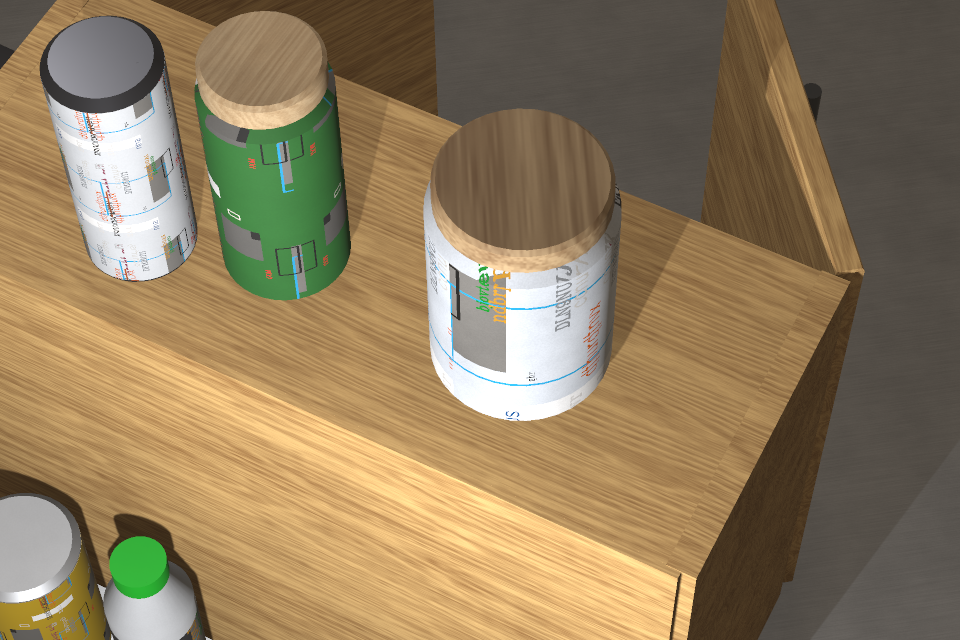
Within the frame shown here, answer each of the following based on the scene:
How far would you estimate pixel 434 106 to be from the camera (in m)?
1.438

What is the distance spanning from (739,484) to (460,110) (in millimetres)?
584

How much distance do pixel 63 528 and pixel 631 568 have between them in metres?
0.369

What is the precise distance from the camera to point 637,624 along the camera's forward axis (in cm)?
103.0

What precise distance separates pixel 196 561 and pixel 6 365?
0.528 ft

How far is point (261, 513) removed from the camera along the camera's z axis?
1.138 meters

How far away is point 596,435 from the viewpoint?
101.6cm

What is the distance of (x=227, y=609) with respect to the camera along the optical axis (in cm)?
126.6

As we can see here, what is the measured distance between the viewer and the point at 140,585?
1.182 meters

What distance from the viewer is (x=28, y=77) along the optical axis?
1132 millimetres

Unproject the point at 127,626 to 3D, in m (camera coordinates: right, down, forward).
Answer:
(-0.187, 0.163, 1.208)

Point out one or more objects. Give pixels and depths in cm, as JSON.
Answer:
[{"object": "bottle", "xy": [149, 595], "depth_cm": 119.1}]

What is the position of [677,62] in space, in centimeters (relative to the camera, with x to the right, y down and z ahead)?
(13.4, -17.5, 155.1)

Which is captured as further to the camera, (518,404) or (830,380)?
(830,380)

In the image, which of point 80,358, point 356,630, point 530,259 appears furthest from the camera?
point 356,630

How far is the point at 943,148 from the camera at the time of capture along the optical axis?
1.509m

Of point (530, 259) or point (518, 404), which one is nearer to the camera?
point (530, 259)

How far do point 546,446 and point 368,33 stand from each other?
0.410 meters
